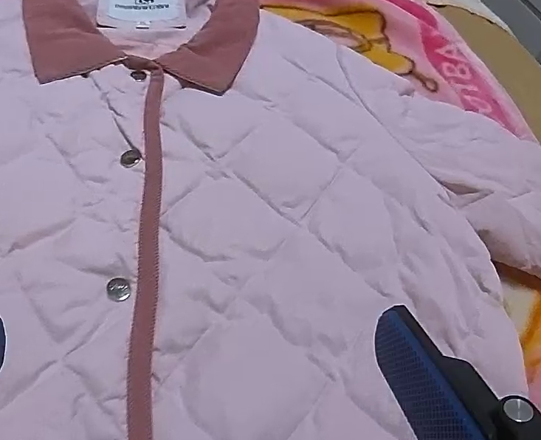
What's the distance to the point at x=219, y=12 from the camera position?
392 mm.

Give the pixel coordinates of the blanket.
x=443, y=53

